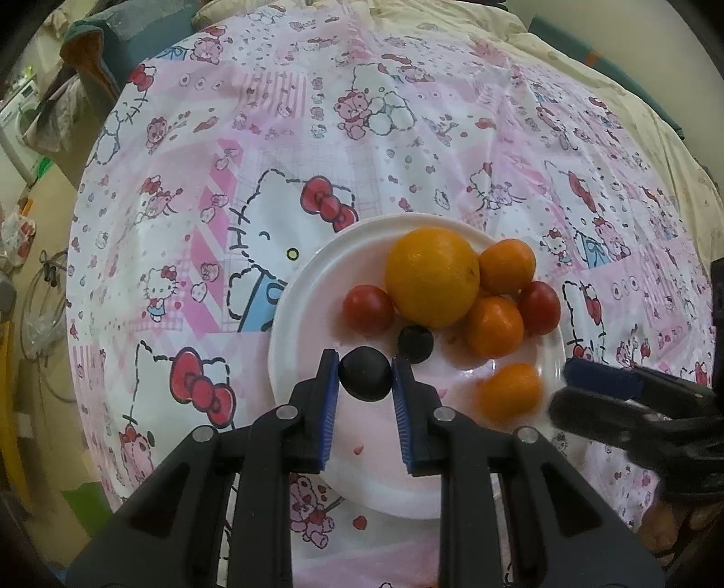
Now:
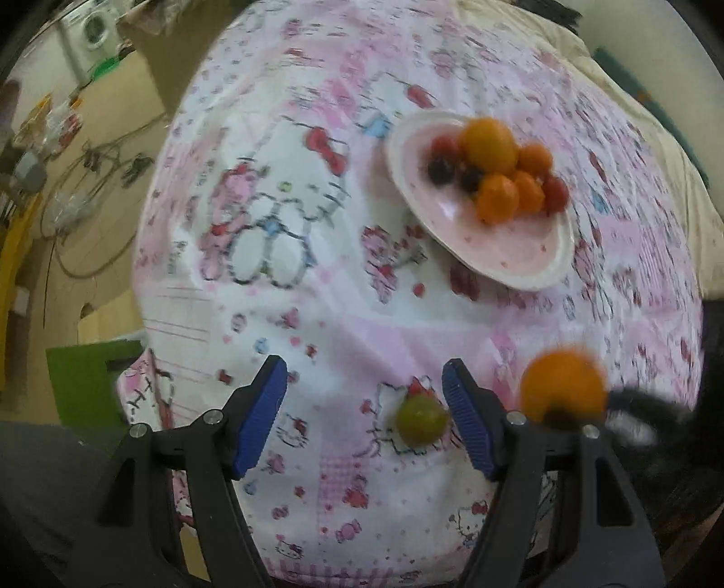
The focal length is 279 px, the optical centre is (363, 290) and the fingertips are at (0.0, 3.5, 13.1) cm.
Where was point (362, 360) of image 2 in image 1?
out of view
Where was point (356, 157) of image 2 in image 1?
[240, 381]
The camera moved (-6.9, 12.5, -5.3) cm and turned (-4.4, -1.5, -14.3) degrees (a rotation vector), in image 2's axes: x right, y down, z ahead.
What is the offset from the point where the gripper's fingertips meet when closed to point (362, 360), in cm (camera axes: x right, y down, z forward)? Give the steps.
Match in image 1: out of view, so can't triangulate
Depth by eye ≈ 15.6 cm
Right of the camera = (x − centre x) × depth / focal length = (362 − 363) × 15.6 / 279 = -0.1 cm
Down from the camera = (y − centre y) × depth / focal length = (360 − 290) × 15.6 / 279 = 3.9 cm
Offset = (right, down, depth) − fingertips = (-0.1, 3.9, 15.6) − (0.0, 3.5, 13.1) = (-0.1, 0.4, 2.5) cm
Between the fingers? no
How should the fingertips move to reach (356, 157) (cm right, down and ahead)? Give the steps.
Match in image 1: (240, 381)
Lens distortion: too large to triangulate
Depth by eye ≈ 20.0 cm
Right of the camera ≈ -0.5 cm
Down from the camera ≈ -10.4 cm
Offset = (right, down, depth) − fingertips = (-0.5, -10.4, 20.0) − (0.0, 3.5, 13.1) = (-0.5, -13.9, 6.9) cm
Between the fingers? no
